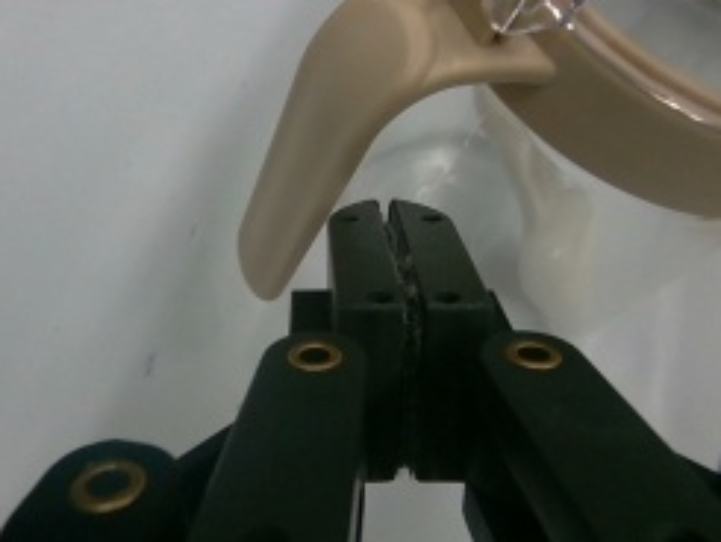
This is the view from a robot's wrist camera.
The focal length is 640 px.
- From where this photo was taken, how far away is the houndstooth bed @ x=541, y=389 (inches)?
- The camera can't see the houndstooth bed from here.
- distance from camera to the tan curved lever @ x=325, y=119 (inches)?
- Its depth is about 3.5 inches.
